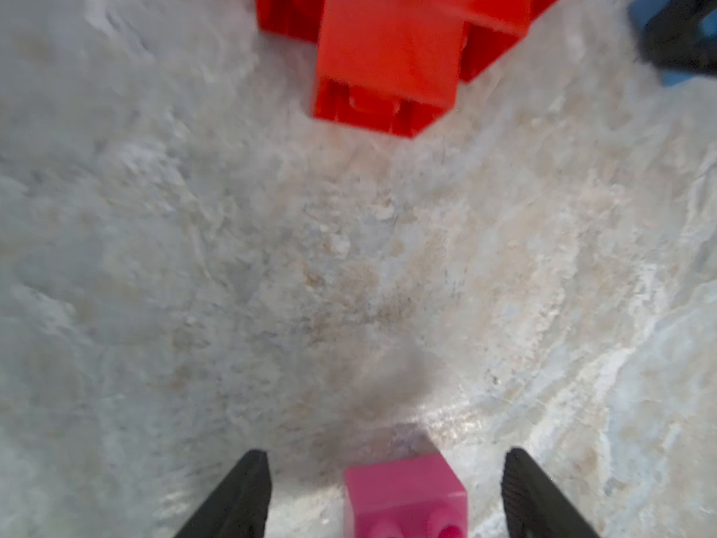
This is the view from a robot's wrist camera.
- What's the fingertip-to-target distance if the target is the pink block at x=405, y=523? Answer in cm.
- approx 2cm
